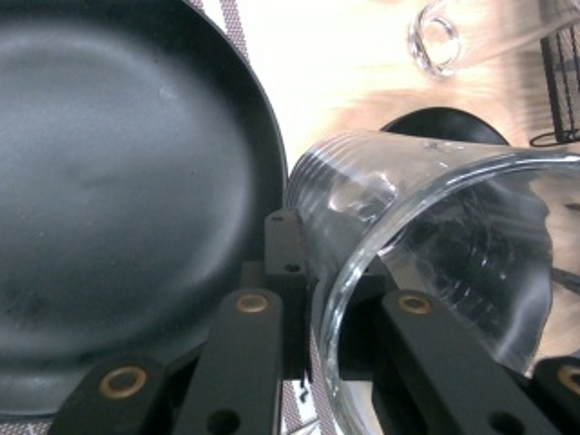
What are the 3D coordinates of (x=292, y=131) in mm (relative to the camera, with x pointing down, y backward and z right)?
(-57, -260, 1)

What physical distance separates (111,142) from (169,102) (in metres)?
0.039

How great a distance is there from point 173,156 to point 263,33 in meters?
0.106

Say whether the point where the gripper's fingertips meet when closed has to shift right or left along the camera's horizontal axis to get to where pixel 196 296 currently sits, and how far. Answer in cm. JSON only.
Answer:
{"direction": "left", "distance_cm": 5.4}

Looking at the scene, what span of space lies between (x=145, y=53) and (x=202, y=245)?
0.108 metres

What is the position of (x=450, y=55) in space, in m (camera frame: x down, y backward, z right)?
(-0.121, -0.299, 0.119)

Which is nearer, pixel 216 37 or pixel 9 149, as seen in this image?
pixel 9 149

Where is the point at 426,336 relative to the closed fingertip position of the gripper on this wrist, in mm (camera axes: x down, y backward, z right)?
(12, 48, 19)

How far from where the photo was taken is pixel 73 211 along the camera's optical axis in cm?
18.8

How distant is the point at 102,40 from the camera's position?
19.9 centimetres

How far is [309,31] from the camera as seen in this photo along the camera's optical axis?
0.270 metres

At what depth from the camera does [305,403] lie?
0.256 m

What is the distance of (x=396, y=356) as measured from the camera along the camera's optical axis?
68 mm

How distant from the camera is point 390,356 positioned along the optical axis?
0.071m

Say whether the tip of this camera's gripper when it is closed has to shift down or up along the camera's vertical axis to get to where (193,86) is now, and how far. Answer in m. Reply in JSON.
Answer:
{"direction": "up", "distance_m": 0.081}

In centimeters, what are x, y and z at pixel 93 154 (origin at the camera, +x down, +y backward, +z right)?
(-3.2, -19.3, -10.0)

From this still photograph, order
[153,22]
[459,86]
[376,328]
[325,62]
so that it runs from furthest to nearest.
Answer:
1. [459,86]
2. [325,62]
3. [153,22]
4. [376,328]

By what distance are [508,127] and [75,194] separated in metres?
0.369

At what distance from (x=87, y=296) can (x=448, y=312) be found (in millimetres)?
174

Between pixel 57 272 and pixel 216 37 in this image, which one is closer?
pixel 57 272

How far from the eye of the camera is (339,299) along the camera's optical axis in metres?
0.079

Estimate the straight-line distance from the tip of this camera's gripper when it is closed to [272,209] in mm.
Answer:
111

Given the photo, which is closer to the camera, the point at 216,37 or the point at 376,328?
the point at 376,328

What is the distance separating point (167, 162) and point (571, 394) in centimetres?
19.5

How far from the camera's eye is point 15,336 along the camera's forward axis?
170mm

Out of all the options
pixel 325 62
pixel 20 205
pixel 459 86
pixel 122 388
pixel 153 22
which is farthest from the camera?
pixel 459 86

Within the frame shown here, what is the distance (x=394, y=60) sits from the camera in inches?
12.11
